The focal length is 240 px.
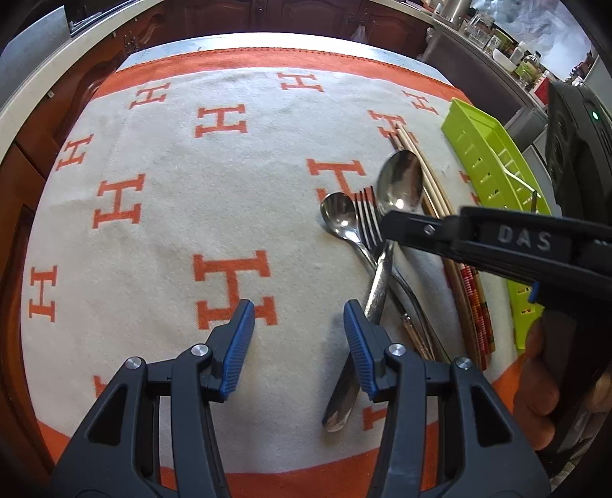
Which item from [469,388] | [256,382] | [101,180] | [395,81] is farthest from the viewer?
[395,81]

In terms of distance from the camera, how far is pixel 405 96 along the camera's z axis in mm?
256

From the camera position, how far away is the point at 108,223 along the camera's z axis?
131 millimetres

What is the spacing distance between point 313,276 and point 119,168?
0.18m

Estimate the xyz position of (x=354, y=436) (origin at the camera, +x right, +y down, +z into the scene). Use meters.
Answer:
(0.033, 0.120, 0.104)

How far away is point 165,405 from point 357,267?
0.15 metres

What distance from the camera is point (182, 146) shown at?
16.6 cm

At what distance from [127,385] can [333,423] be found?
10.7 centimetres

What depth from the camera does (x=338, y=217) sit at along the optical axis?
0.15 meters

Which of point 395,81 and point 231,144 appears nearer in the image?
point 231,144

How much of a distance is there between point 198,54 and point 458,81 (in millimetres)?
941

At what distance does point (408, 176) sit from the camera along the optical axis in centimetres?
16.7

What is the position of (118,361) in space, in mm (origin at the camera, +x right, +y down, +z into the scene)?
(-113, 75, 99)

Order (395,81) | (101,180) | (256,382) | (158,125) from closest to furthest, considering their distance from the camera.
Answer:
(256,382)
(101,180)
(158,125)
(395,81)

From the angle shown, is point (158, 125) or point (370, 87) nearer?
point (158, 125)

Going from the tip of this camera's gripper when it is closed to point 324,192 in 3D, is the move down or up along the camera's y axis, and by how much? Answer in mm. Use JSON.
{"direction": "up", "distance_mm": 70}

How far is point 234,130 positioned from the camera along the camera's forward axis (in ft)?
0.59

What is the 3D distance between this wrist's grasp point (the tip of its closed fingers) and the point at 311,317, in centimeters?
1.2

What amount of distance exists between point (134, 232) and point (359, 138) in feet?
0.66

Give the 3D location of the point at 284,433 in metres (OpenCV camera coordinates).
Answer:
(-0.009, 0.110, 0.101)

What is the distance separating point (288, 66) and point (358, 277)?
26.8cm

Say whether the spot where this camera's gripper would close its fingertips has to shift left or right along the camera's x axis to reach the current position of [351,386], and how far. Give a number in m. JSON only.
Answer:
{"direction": "right", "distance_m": 0.029}

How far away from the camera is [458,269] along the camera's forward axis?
15.5 cm

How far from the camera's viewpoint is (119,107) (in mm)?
180

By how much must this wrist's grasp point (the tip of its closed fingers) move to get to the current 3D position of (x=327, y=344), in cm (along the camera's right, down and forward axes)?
(1.7, 2.6, -0.4)

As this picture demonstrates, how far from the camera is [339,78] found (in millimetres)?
243

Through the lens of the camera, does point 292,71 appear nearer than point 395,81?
Yes
